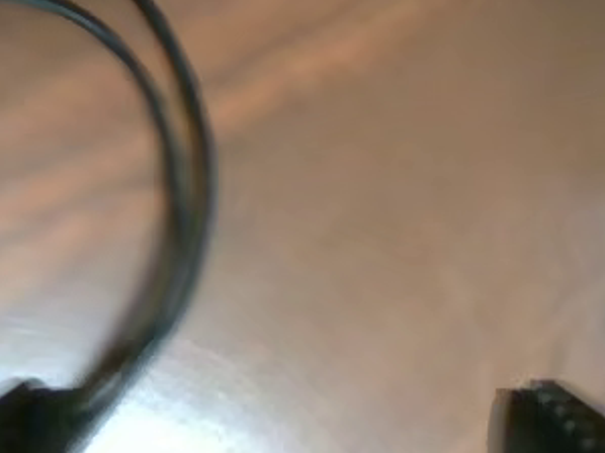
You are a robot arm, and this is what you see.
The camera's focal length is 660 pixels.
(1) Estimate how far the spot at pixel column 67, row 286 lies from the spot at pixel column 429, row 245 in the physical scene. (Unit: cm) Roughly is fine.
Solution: 15
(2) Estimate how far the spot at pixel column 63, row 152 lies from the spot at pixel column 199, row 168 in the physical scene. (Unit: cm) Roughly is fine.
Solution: 4
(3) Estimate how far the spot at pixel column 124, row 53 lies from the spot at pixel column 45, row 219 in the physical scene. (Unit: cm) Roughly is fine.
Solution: 6
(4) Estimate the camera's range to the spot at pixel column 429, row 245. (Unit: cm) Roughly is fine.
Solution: 28
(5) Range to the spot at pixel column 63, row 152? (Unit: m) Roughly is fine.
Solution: 0.19
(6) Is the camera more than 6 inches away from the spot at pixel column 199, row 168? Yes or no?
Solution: yes
